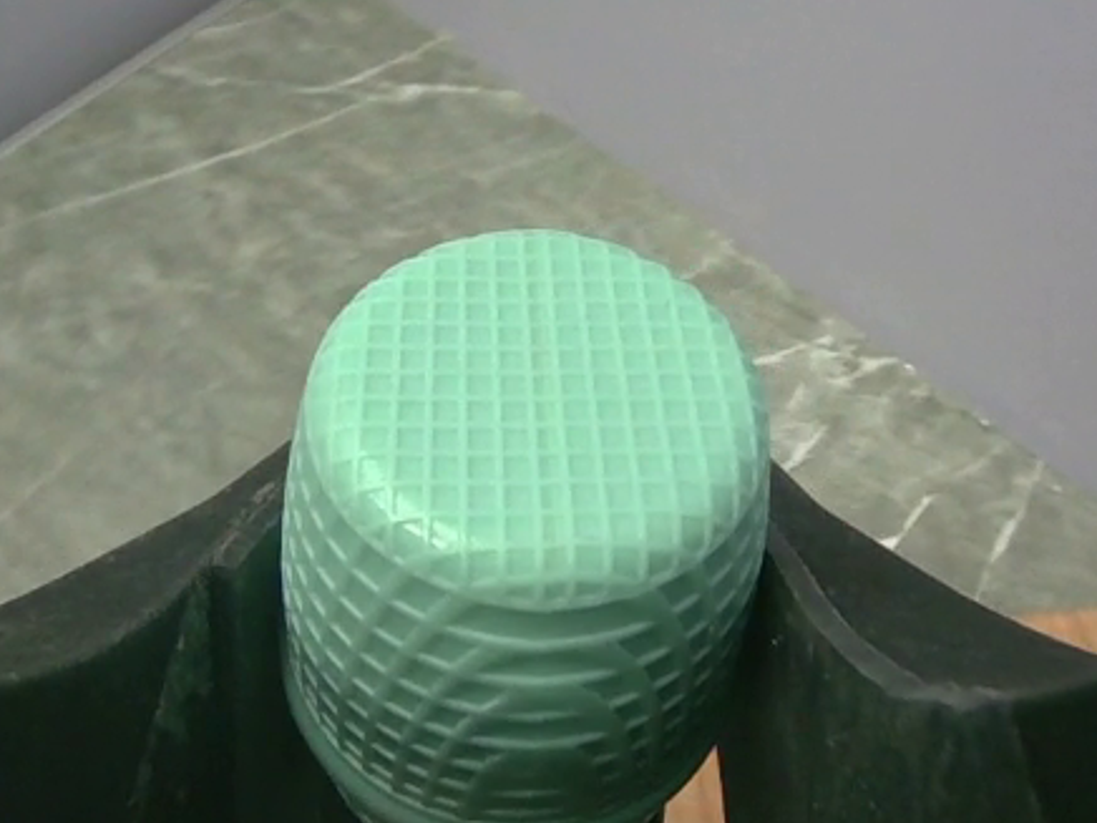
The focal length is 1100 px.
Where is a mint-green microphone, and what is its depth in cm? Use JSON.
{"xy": [529, 454], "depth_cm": 8.0}
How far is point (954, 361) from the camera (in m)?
0.54
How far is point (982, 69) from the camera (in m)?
0.43
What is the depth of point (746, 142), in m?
0.55
